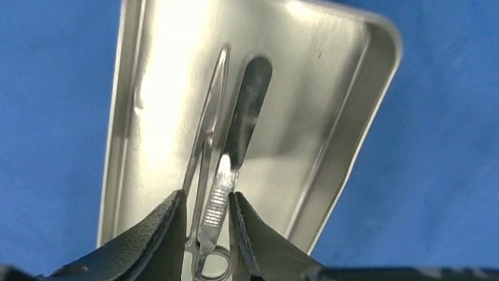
Query: What lateral offset separates the small pale metal tray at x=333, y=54 from the gripper's fingertips?
Result: right: 4.8 cm
Query: How far is the cloth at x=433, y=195 laterally from where the fingertips are?
Result: right: 10.5 cm
Query: How much does the wrist need to advance for the fingertips to be even with the small pale metal tray?
Result: 4.0 cm
Query: What is the forward (approach-axis) distance from the jaw tips to the cloth?
Result: 1.6 cm
